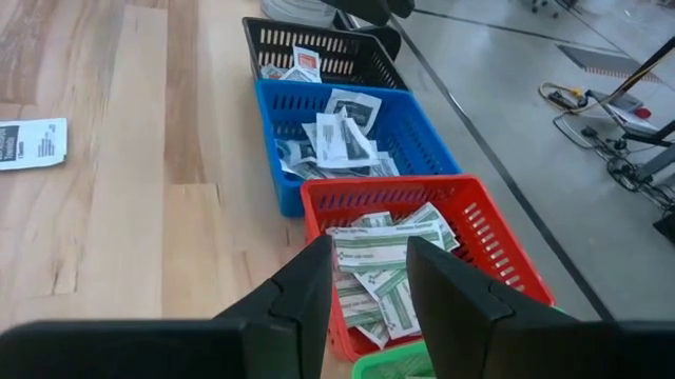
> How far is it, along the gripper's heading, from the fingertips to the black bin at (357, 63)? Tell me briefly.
About 34.6 cm along the axis.
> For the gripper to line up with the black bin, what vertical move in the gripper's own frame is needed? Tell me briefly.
5.5 cm up relative to the gripper axis.
